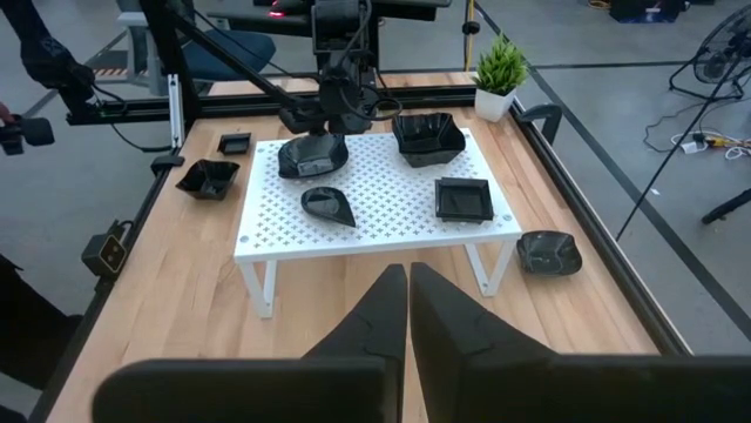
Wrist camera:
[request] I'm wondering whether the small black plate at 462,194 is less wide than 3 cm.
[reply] no
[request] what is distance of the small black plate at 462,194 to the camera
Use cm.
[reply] 44.5 cm from the camera.
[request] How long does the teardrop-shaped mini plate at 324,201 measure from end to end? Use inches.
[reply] I'd say 2.4 in.
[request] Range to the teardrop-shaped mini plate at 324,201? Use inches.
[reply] Depth: 17.0 in.
